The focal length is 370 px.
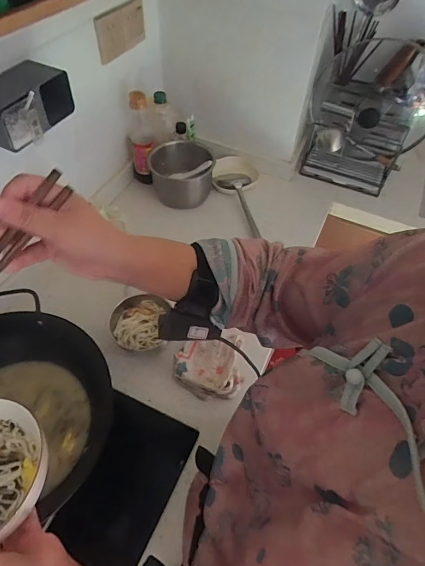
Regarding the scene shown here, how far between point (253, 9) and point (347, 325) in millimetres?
862

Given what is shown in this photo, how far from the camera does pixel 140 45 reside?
38.32 inches

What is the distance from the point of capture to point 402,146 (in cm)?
107.2

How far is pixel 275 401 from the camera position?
0.336 m

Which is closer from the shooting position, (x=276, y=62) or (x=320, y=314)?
(x=320, y=314)

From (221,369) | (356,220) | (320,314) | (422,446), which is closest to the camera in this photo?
(422,446)

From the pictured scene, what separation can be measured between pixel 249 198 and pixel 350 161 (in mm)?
322

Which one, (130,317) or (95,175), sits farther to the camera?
(95,175)

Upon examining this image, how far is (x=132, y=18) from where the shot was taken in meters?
0.870

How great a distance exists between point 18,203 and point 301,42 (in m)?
0.879

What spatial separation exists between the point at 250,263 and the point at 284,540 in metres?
0.256

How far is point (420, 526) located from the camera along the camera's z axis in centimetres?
20.0

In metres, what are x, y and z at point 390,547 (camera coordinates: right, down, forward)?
(0.098, 0.146, 0.204)

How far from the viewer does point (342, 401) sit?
10.84 inches

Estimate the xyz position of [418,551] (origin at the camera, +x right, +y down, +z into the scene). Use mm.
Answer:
(107, 140, 193)

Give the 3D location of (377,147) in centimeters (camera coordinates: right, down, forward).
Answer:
(47.5, -39.0, 106.8)

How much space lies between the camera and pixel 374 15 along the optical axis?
0.921 m

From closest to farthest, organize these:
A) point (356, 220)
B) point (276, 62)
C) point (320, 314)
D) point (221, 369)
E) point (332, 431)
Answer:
point (332, 431), point (320, 314), point (221, 369), point (276, 62), point (356, 220)

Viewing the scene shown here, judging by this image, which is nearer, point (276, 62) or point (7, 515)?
point (7, 515)

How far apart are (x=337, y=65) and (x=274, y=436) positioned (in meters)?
1.053

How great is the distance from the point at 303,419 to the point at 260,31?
963 millimetres

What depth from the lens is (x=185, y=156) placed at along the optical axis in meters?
1.077

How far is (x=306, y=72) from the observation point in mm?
1017
